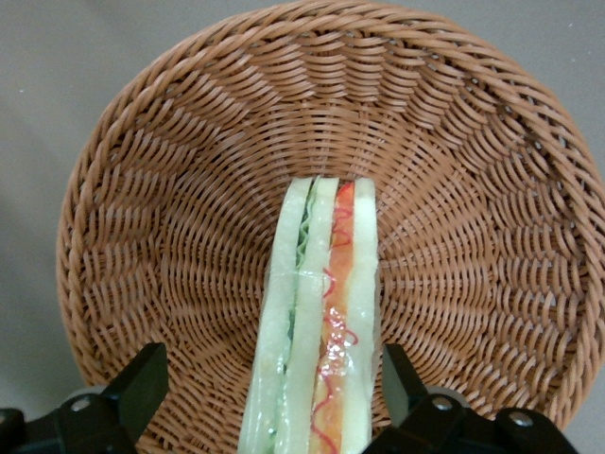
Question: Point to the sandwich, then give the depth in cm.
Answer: (321, 311), 16 cm

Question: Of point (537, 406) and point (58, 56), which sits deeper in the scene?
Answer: point (58, 56)

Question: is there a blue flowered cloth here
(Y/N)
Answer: N

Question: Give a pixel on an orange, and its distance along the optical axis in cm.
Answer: not visible

